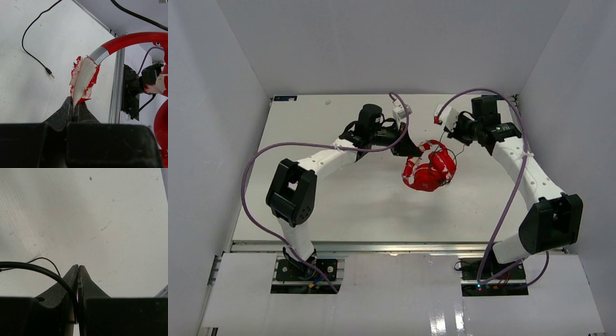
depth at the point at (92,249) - 38.0 cm
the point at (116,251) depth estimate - 41.3 cm
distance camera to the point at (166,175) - 44.1 cm
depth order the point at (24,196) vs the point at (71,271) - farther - The point at (24,196)
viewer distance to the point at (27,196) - 29.8 cm
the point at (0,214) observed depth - 28.3 cm
